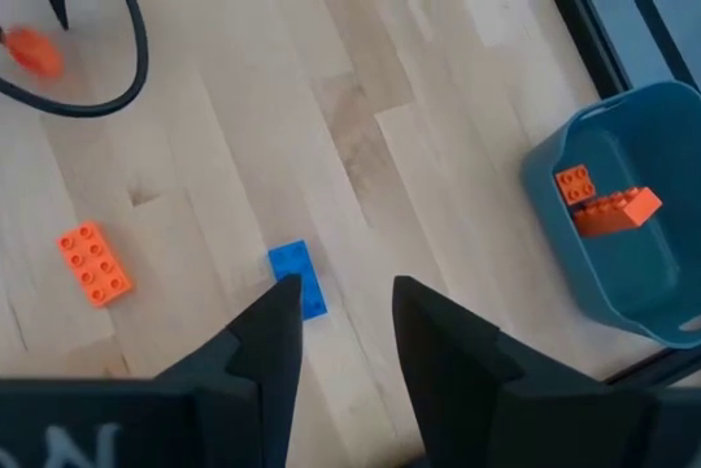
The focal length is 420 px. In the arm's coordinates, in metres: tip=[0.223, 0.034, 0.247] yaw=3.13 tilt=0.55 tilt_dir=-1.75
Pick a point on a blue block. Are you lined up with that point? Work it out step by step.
Blue block: pixel (288, 258)
Spot straight below the gripper: (285, 310)
Error right in the image ≈ 0.002 m
Error up in the image ≈ 0.043 m
Image right, in the arm's axes = (cos(yaw), sin(yaw)) = (cos(3.13), sin(3.13)) = (-1.000, 0.012)
Image up, in the arm's axes = (-sin(yaw), cos(yaw)) = (-0.012, -1.000)
Move = error right × image right + error up × image up = 0.002 × (-1.000, 0.012) + 0.043 × (-0.012, -1.000) = (-0.003, -0.043) m
Goal = tip + move = (0.223, 0.034) + (-0.003, -0.043) = (0.220, -0.009) m
Length of the move = √((-0.003)² + (-0.043)²) = 0.043 m
Lined up (within 0.02 m)? 0.043 ≥ 0.02, so no
